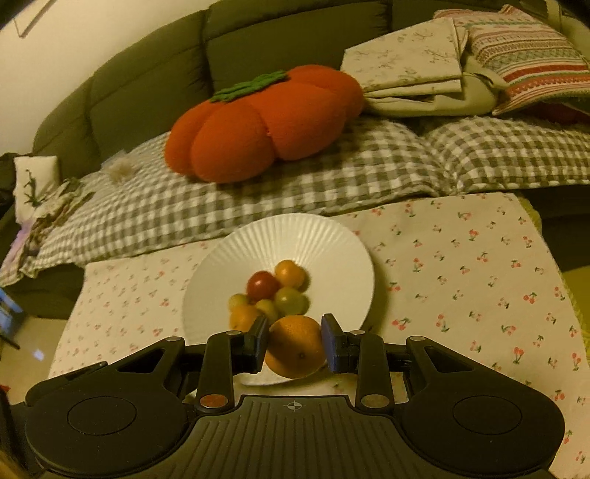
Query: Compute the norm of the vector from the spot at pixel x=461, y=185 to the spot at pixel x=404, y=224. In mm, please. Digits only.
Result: 115
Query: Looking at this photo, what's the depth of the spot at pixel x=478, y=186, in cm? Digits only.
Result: 30.7
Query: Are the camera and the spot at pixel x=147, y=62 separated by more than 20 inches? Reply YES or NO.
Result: YES
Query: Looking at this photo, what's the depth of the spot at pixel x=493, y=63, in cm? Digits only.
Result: 31.6
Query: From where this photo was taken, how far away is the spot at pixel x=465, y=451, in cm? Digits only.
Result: 3.6
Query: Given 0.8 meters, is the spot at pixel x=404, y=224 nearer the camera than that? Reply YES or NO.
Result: YES
